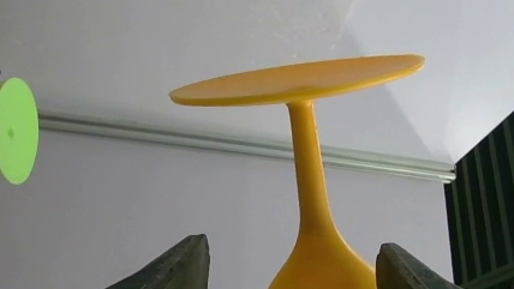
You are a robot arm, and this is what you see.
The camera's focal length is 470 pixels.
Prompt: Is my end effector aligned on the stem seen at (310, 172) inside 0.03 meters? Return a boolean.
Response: True

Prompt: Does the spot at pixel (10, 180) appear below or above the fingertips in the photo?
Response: The spot at pixel (10, 180) appears above the fingertips in the photo.

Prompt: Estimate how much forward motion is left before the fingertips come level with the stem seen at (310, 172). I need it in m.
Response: About 0.018 meters along the axis.

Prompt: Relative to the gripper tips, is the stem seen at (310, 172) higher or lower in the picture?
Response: The stem seen at (310, 172) is higher in the picture.

